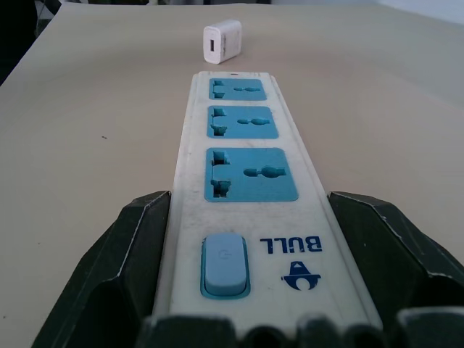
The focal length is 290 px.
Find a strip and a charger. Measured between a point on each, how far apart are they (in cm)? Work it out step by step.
Strip: at (246, 181), depth ≈ 10.2 cm
Charger: at (222, 41), depth ≈ 28.9 cm
Difference in the image plane ≈ 13.7 cm
Depth difference = 28.9 - 10.2 = 18.7 cm
Straight-line distance = √(difference in the image plane² + depth difference²) = √(13.7² + 18.7²) = 23.2 cm
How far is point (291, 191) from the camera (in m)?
0.099
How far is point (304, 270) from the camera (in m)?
0.075
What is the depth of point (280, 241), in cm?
8.2
